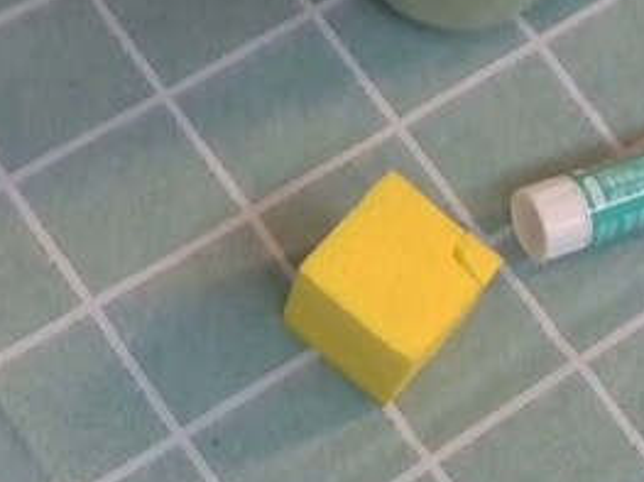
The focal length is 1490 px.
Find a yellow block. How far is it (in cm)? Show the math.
Pixel: (397, 272)
Edge pixels: (327, 359), (445, 215)
Apparent size = √((445 - 327)² + (359 - 215)²) = 186 px
Physical size ≈ 4.7 cm
Distance = focal length × physical size / apparent size = 1490 × 4.7 / 186 = 37.7 cm
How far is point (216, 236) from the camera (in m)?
0.384
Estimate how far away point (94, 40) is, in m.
0.397
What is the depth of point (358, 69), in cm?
40.4
